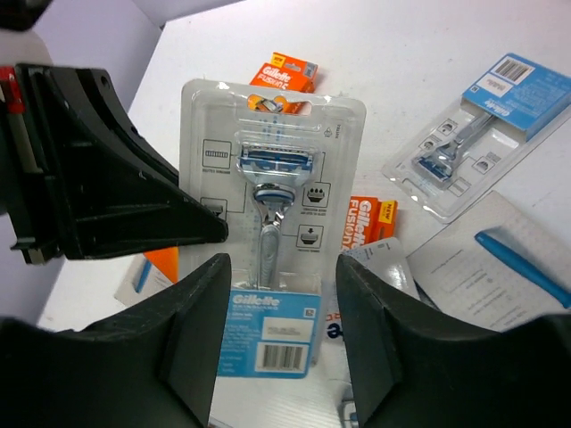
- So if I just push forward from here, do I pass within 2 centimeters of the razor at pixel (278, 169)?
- yep
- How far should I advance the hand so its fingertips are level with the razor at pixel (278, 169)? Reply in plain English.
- In the gripper's forward direction, the gap from the tips to the razor at pixel (278, 169) measures 6 centimeters.
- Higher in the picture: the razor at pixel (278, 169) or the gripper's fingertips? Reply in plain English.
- The razor at pixel (278, 169) is higher in the picture.
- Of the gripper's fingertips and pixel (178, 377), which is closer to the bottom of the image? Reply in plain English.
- Pixel (178, 377) is nearer the bottom of the image than the gripper's fingertips.
